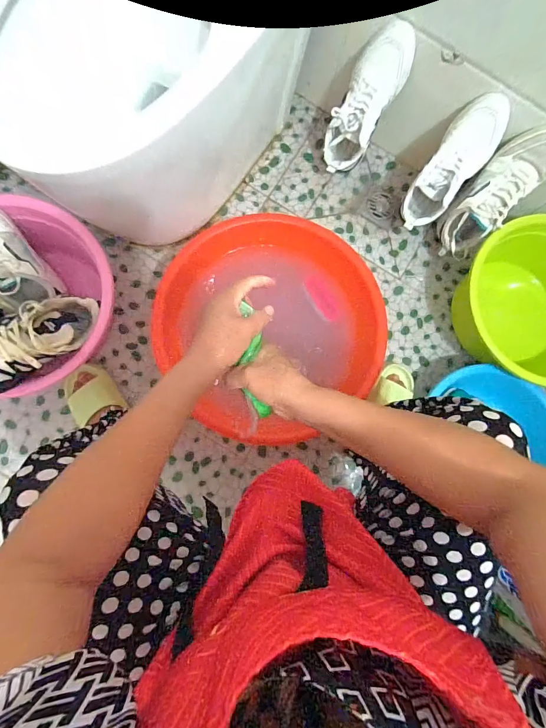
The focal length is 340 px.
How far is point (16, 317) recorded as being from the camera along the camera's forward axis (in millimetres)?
590

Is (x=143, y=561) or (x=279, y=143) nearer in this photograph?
(x=143, y=561)

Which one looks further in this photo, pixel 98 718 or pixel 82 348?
pixel 82 348

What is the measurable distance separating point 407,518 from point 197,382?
292 millimetres

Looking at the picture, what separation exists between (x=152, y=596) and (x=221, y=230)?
2.072 feet

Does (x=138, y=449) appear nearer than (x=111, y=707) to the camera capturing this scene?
No

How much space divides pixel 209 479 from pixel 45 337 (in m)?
0.45

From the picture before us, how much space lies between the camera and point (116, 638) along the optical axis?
0.33 meters

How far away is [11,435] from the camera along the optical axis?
30.06 inches

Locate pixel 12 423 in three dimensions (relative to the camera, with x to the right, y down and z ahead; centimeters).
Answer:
(-59.1, 13.4, 76.1)

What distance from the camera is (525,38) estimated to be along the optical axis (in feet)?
2.10

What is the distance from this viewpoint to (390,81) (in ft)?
2.29

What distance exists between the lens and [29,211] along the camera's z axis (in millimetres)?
755

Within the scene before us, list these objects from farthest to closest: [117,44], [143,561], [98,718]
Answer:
[117,44]
[143,561]
[98,718]

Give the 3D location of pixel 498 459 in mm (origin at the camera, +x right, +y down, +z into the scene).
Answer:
(199, 85, 297)

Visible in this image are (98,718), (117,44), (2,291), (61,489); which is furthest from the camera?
(2,291)

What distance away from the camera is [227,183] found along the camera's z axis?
0.81 meters

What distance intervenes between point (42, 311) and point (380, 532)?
65.7cm

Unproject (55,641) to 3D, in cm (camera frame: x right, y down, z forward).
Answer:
(-14.5, 18.5, 22.3)

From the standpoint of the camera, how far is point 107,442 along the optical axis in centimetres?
30.1

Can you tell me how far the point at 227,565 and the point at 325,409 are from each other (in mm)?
225

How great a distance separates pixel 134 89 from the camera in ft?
1.92

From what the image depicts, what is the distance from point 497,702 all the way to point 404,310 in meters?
0.81
